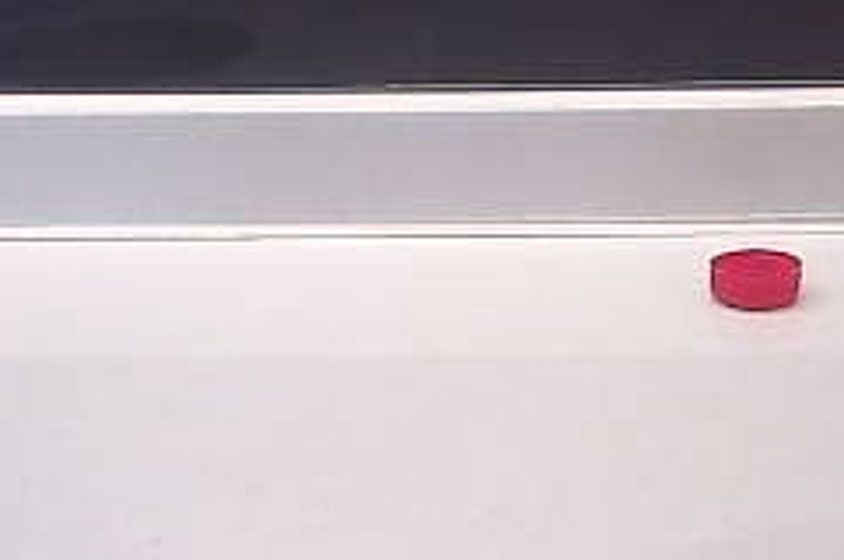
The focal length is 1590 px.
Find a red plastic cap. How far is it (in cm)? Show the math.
Position in the image: (747, 278)
Edge pixels: (712, 280), (800, 280)
Size in pixels = 800 - 712 = 88 px
Actual size: about 3.1 cm
Depth = focal length * actual size / size in pixels = 1590 * 3.1 / 88 = 56.0 cm
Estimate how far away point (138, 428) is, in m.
0.476
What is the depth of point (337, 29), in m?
0.641
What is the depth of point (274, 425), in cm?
47.7
